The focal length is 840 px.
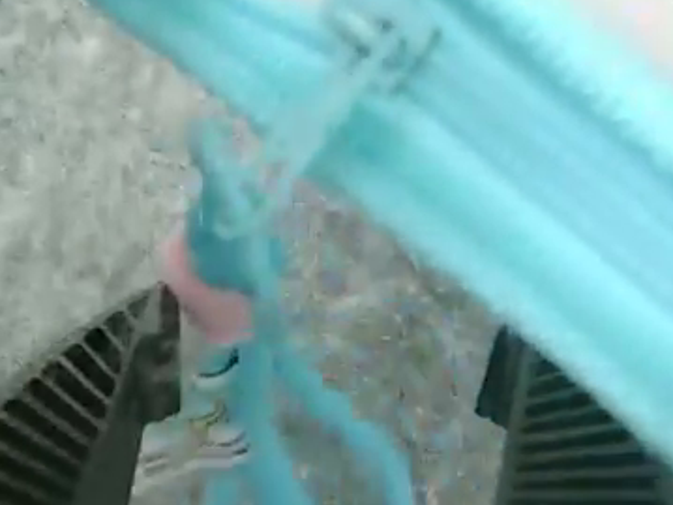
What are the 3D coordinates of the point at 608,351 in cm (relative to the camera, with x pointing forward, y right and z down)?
(9.0, 2.7, 1.0)

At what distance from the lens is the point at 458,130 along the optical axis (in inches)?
3.34

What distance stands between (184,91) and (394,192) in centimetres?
16.2

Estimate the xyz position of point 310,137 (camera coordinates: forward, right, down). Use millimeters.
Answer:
(85, -3, -12)

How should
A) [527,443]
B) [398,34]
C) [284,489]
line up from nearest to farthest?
[398,34] → [527,443] → [284,489]

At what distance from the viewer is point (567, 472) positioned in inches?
3.91

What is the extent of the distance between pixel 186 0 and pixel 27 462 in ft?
0.170

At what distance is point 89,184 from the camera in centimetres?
22.1

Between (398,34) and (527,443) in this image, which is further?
(527,443)

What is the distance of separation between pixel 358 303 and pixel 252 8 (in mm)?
142

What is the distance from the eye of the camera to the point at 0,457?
8.9cm

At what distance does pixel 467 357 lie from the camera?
218 mm

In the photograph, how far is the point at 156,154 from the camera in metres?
0.227

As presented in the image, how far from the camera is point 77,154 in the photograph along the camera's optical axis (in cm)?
22.4

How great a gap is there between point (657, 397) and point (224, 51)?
2.20 inches

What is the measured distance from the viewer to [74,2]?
243 mm

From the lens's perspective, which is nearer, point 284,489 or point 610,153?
point 610,153
